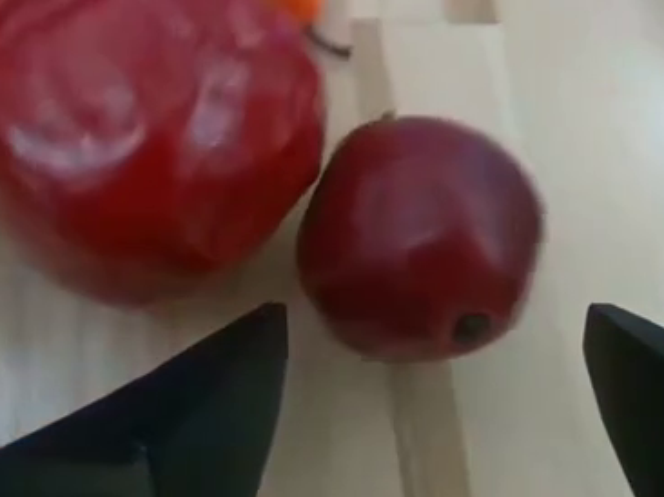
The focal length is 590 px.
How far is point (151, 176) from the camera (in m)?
0.082
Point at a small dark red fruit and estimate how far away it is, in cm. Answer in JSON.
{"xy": [418, 240], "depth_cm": 9.3}
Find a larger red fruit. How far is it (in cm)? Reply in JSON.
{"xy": [120, 102], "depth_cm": 8.0}
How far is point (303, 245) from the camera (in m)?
0.105
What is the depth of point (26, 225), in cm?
8.4
